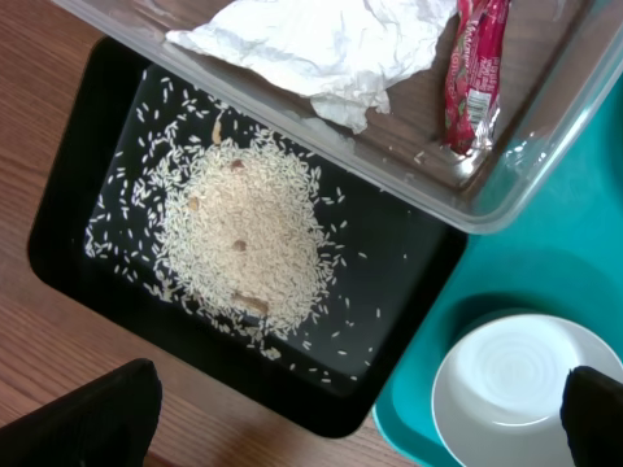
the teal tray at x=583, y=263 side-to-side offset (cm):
15 right
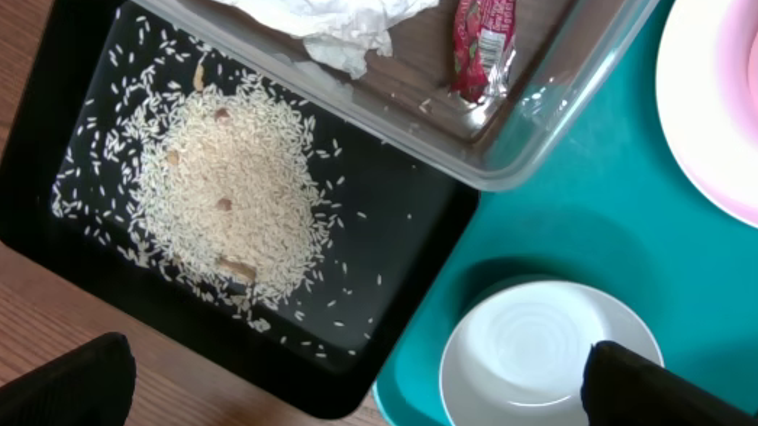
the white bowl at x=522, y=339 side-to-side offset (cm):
10 right
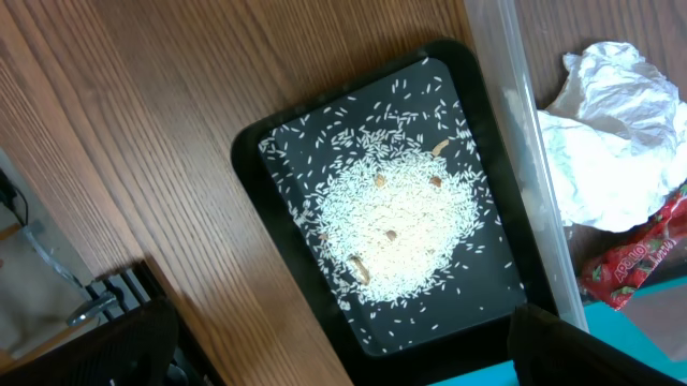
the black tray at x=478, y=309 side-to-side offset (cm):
13 right
